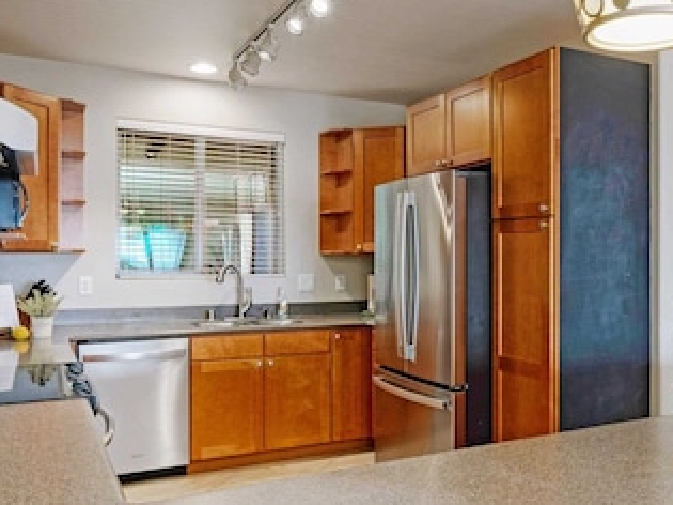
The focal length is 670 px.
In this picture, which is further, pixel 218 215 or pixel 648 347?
pixel 218 215

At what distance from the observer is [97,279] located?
4367 mm

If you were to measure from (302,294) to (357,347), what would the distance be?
2.20 feet

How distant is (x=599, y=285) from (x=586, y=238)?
23 centimetres

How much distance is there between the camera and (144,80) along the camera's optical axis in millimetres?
4454

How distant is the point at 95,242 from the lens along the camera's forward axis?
436 centimetres

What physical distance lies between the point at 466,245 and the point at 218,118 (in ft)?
7.05

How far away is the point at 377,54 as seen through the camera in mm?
3954

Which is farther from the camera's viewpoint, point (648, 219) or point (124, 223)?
point (124, 223)

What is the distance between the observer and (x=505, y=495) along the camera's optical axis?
1172mm

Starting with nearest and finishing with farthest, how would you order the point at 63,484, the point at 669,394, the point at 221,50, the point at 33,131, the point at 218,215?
the point at 63,484 → the point at 33,131 → the point at 669,394 → the point at 221,50 → the point at 218,215

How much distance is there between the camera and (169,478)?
13.2 feet

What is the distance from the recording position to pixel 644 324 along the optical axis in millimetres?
3106

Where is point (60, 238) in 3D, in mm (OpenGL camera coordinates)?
(-1601, 81, -4099)

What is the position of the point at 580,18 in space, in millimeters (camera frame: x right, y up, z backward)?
(394, 377, -1059)

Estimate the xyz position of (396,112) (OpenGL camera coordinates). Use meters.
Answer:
(0.48, 1.10, -5.27)

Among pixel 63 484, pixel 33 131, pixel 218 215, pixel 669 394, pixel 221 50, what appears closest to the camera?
pixel 63 484

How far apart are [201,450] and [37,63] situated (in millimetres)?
2505

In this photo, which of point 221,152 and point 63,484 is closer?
point 63,484

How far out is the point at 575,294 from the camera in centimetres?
293

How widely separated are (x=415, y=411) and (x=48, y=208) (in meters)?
2.24

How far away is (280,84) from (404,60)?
39.0 inches

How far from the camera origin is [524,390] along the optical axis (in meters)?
3.08
